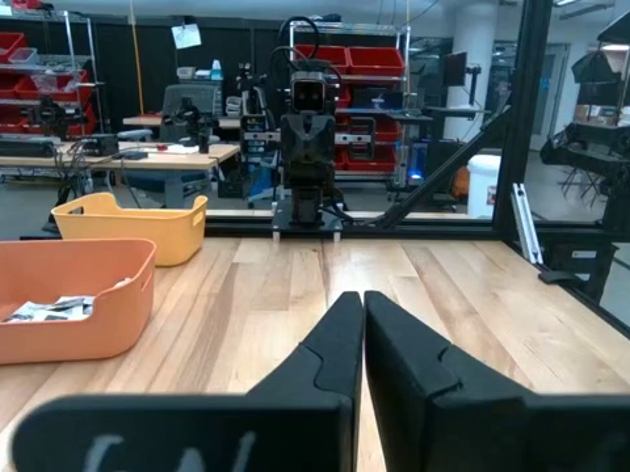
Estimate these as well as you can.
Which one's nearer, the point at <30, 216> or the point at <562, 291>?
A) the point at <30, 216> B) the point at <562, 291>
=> B
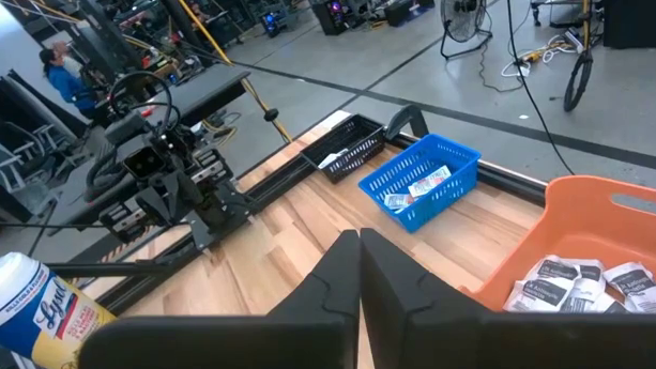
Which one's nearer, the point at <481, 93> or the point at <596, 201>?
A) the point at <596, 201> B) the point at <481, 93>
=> A
